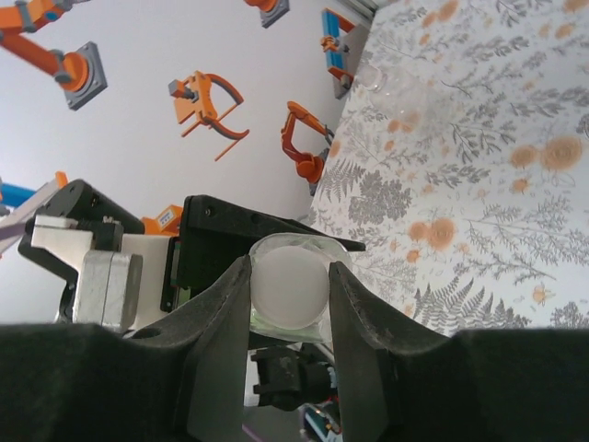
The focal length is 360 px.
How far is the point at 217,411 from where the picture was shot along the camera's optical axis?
0.259ft

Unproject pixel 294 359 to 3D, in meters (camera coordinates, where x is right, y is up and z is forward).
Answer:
(-0.002, -0.219, 0.566)

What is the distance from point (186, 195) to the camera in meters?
0.77

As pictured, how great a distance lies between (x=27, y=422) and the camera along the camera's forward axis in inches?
1.16

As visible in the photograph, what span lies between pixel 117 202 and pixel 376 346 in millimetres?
744

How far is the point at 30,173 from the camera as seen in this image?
2.075ft

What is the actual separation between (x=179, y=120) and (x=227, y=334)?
2.362ft

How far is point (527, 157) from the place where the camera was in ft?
1.44

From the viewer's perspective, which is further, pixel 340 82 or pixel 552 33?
pixel 340 82

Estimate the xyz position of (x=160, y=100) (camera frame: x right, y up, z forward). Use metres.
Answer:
(-0.268, 0.234, 0.711)

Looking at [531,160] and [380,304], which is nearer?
[380,304]

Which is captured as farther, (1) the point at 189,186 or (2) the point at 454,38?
(1) the point at 189,186

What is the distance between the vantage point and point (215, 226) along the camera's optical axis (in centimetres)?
23.5

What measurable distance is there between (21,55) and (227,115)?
1.189 ft

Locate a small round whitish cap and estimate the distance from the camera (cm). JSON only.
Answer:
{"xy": [287, 278], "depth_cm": 14.3}

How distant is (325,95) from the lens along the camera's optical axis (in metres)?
0.88

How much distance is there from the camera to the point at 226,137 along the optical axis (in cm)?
78.7

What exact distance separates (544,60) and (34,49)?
30.55 inches
